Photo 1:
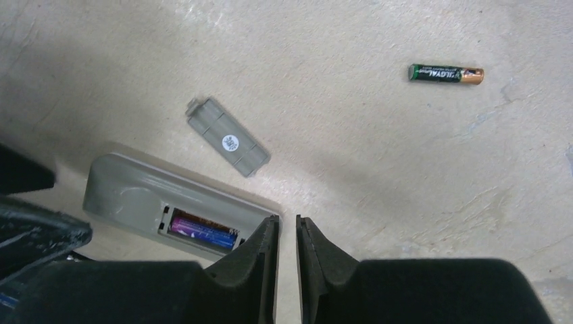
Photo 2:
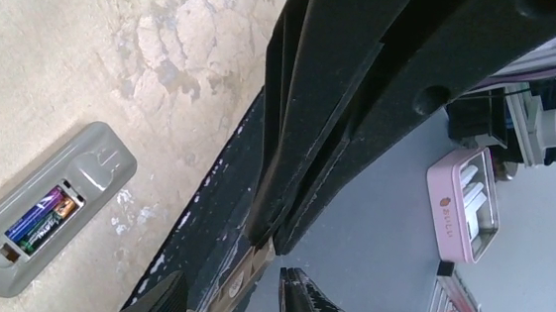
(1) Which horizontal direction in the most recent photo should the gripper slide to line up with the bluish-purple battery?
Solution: left
